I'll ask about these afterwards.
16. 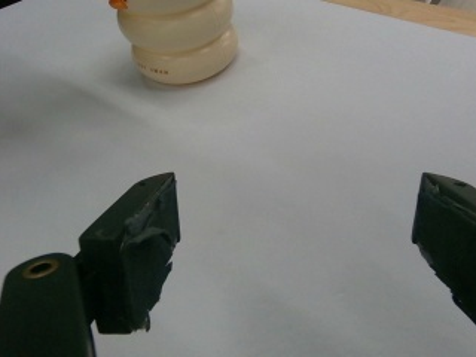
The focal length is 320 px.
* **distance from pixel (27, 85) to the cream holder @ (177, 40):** 18.3 cm.
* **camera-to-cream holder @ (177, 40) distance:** 26.7 cm.
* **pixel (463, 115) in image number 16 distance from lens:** 23.4 cm.
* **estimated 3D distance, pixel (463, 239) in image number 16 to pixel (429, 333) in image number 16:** 10.6 cm.
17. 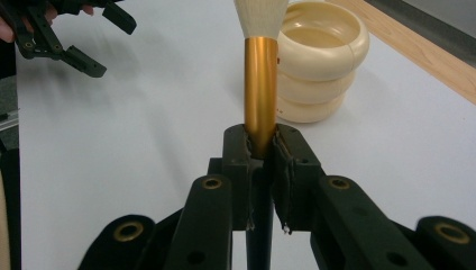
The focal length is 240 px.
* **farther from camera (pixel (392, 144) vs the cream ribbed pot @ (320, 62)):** Pixel (392, 144).
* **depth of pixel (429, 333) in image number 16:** 14.9 cm.
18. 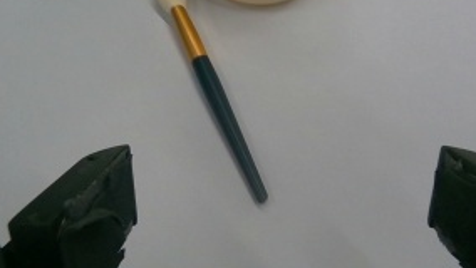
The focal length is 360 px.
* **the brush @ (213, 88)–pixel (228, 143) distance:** 3.7 cm.
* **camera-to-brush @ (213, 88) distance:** 23.1 cm.
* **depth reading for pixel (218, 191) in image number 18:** 20.8 cm.
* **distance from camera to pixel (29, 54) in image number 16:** 38.7 cm.
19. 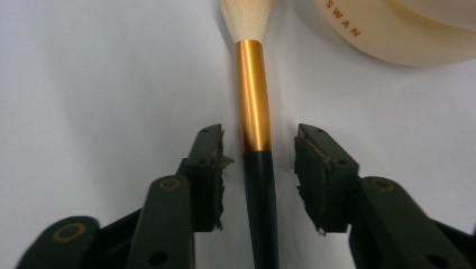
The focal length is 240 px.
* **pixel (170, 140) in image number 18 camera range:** 22.3 cm.
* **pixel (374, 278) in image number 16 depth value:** 16.9 cm.
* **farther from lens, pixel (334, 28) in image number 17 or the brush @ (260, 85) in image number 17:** Pixel (334, 28) in image number 17.
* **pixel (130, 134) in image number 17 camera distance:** 27.9 cm.
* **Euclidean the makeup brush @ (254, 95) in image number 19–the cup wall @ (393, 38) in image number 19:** 5.4 cm.
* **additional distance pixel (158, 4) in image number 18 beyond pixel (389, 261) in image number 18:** 8.5 cm.
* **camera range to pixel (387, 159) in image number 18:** 22.0 cm.
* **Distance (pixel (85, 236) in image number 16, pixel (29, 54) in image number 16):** 40.7 cm.
